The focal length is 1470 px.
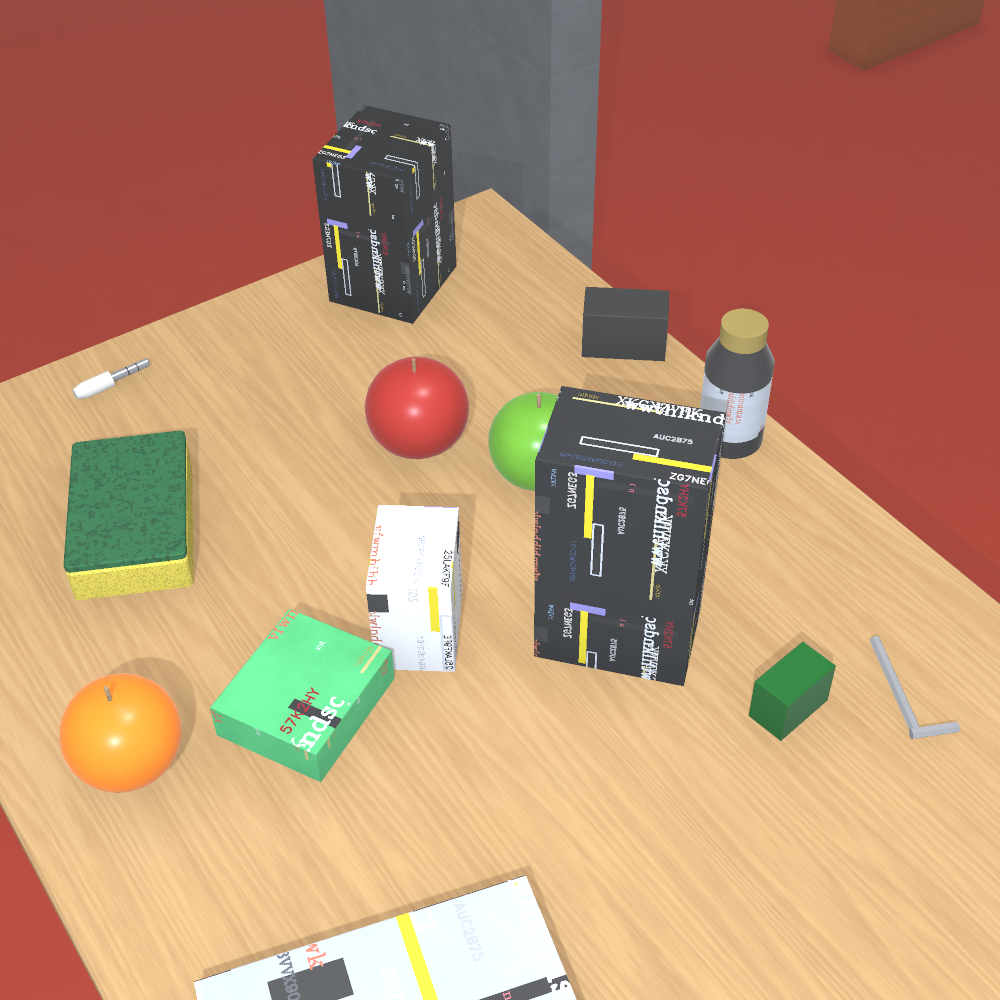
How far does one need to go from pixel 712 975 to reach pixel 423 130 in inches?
24.19

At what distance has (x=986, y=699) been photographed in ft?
2.787

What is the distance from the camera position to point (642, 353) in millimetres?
1060

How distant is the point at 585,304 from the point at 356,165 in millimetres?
187

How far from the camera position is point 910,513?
2217 millimetres

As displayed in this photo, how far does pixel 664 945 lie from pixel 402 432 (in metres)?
0.372

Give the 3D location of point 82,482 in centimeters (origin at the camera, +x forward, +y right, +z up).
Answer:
(93.8, -26.6, 1.1)

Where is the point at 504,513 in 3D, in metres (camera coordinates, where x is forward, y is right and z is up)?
(0.959, 0.003, -0.009)

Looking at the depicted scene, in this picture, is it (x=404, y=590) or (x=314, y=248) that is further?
(x=314, y=248)

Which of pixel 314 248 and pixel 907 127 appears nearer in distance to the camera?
pixel 314 248

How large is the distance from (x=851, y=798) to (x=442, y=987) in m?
0.250

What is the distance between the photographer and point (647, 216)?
2768 millimetres

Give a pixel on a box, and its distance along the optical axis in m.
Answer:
[387, 212], 1.033 m

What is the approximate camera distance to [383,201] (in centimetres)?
102.8

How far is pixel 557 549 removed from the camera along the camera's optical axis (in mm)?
803

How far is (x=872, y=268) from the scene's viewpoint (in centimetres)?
264.6

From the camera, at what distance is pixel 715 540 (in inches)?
37.00

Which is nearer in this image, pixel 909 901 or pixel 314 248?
pixel 909 901
